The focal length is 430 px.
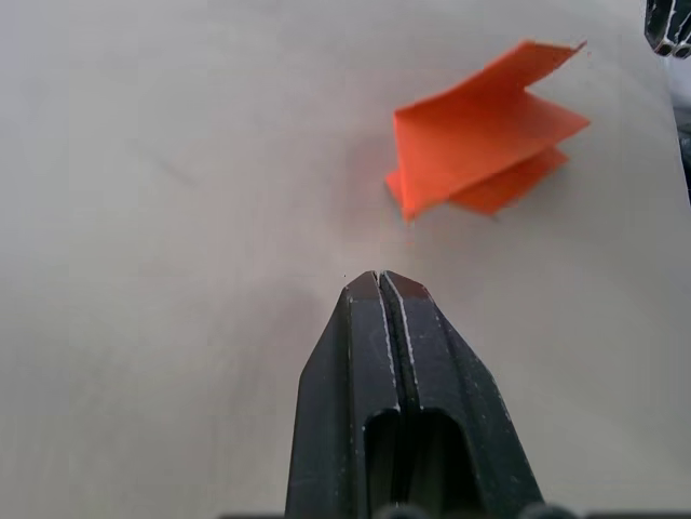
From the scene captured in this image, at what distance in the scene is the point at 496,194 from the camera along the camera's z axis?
18.0 cm

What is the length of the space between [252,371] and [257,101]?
0.111 metres

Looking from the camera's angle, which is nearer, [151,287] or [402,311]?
[402,311]

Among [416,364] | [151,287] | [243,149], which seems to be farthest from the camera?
[243,149]

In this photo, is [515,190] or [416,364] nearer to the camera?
[416,364]

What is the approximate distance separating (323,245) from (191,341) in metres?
0.051

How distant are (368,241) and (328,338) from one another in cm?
8.0

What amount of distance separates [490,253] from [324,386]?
11.6 cm

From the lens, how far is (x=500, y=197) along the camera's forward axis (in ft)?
0.590

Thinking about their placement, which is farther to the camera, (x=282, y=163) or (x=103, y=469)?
(x=282, y=163)

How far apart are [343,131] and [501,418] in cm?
13.9

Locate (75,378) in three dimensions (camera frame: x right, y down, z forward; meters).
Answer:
(-0.064, 0.028, 0.099)

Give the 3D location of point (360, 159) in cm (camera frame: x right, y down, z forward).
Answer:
(0.6, -3.9, 16.8)

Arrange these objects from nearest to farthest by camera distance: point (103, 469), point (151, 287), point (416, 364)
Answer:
point (416, 364) < point (103, 469) < point (151, 287)

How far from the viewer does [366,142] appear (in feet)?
0.572

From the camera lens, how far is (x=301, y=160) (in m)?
0.160

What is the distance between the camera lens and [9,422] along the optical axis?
0.091 meters

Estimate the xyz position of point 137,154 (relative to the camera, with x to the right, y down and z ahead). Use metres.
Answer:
(-0.069, -0.035, 0.140)

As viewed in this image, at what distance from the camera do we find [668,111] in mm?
300

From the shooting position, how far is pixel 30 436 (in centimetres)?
9.1

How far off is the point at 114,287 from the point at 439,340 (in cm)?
9.0

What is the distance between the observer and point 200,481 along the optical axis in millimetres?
96

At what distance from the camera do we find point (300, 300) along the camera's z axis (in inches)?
5.02
